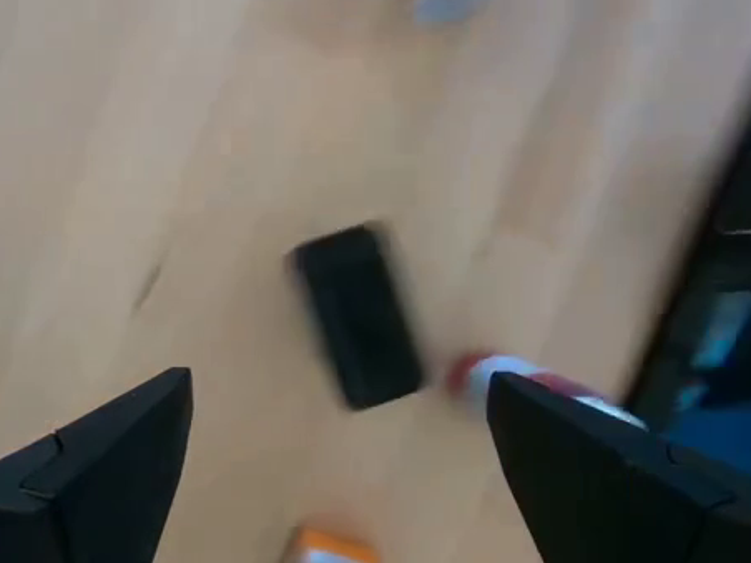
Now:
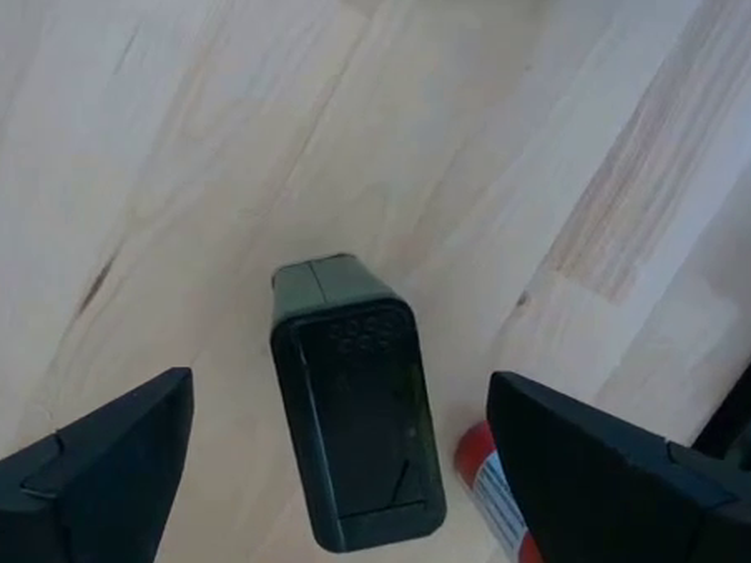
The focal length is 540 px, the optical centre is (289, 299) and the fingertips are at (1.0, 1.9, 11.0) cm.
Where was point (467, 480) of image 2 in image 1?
[456, 392]
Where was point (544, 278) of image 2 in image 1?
[493, 234]
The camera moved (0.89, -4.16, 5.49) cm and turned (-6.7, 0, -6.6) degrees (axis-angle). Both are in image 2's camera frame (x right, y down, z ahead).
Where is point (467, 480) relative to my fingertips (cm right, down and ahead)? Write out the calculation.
Same point in image 1: (456, 392)
Lens distortion: small
Without the rotation = (456, 392) rotated by (6.7, 0, 6.6) degrees = (445, 346)
Shift in y = 346 - 480 = -134 px
Pixels from centre = 346 - 299 = 47 px
Depth = (focal length × move down - pixels from centre × move ahead) / shift = (540 × (-4.16) - 47 × 5.49) / (-134) = (-2246.4 - 258.03) / (-134) = -2504.43 / (-134) = 18.7 cm
Right of the camera = (x - centre x) × depth / focal length = (467 - 289) × 18.7 / 540 = 6.2 cm
Down from the camera = (y - centre y) × depth / focal length = (480 - 299) × 18.7 / 540 = 6.3 cm
From the fingertips = (right, down, depth) - fingertips = (6.2, 6.3, 18.7) - (1.0, 1.9, 11.0) = (5.2, 4.4, 7.7) cm
Between the fingers? no
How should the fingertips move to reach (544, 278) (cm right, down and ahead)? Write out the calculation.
Same point in image 1: (493, 234)
Lens distortion: small
Without the rotation = (493, 234) rotated by (6.7, 0, 6.6) degrees = (507, 193)
Shift in y = 193 - 278 = -85 px
Pixels from centre = 193 - 299 = -106 px
Depth = (focal length × move down - pixels from centre × move ahead) / shift = (540 × (-4.16) - (-106) × 5.49) / (-85) = (-2246.4 - (-581.94)) / (-85) = -1664.46 / (-85) = 19.6 cm
Right of the camera = (x - centre x) × depth / focal length = (544 - 289) × 19.6 / 540 = 9.3 cm
Down from the camera = (y - centre y) × depth / focal length = (278 - 299) × 19.6 / 540 = -0.8 cm
From the fingertips = (right, down, depth) - fingertips = (9.3, -0.8, 19.6) - (1.0, 1.9, 11.0) = (8.3, -2.7, 8.6) cm
Between the fingers? no
